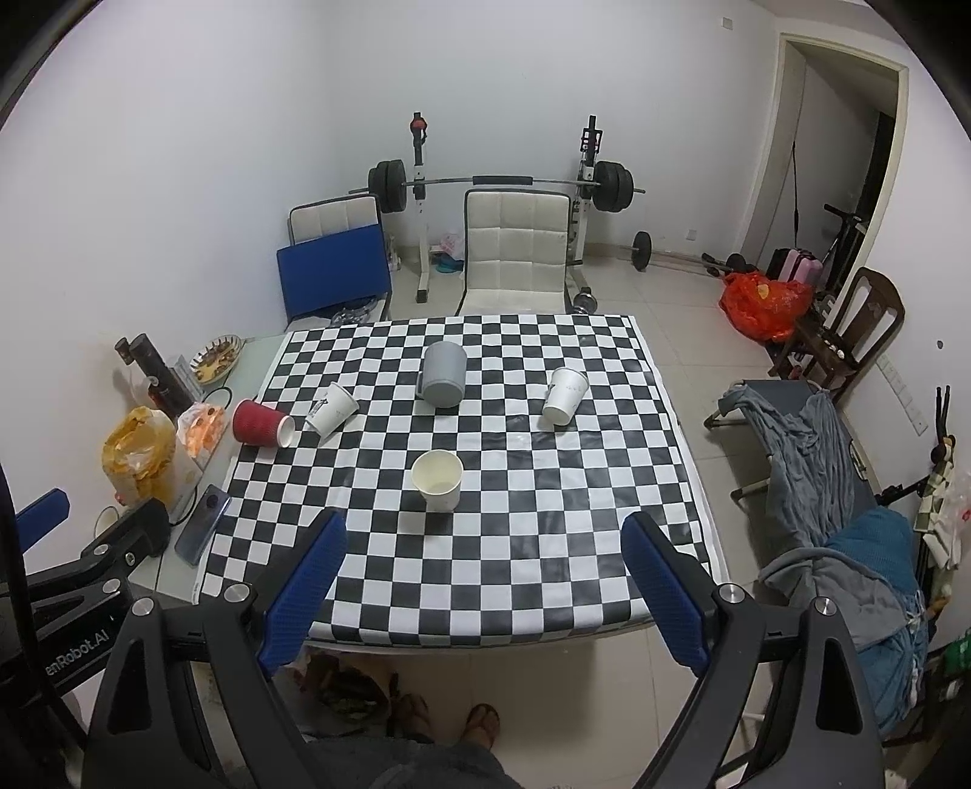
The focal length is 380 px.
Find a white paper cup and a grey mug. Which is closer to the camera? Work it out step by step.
White paper cup: at (436, 472), depth ≈ 53.7 cm
Grey mug: at (440, 387), depth ≈ 66.8 cm
Depths: 53.7 < 66.8
Answer: white paper cup
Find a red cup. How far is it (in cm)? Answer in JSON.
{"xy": [261, 425], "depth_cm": 61.0}
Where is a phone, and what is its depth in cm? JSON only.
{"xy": [210, 508], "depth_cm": 55.8}
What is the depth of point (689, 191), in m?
2.111
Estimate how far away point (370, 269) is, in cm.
140.1
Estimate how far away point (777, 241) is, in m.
2.272
